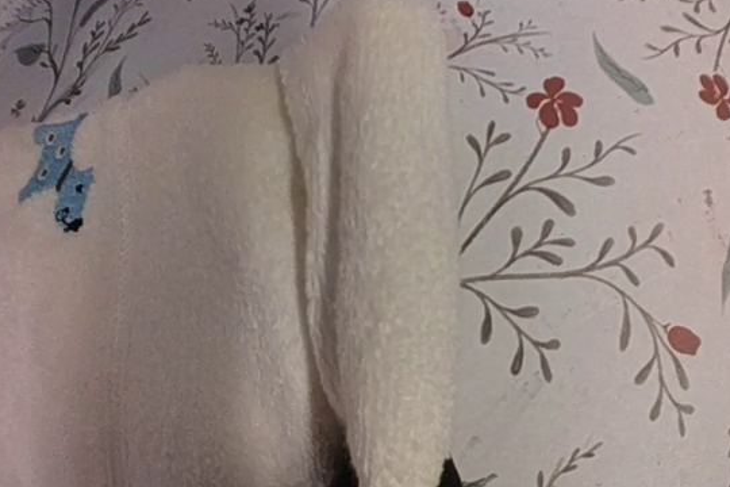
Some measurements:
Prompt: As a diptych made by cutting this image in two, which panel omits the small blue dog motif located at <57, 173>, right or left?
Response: right

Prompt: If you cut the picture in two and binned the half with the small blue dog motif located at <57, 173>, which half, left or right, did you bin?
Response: left

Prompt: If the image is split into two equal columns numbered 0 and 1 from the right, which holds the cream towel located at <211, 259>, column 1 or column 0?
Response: column 1

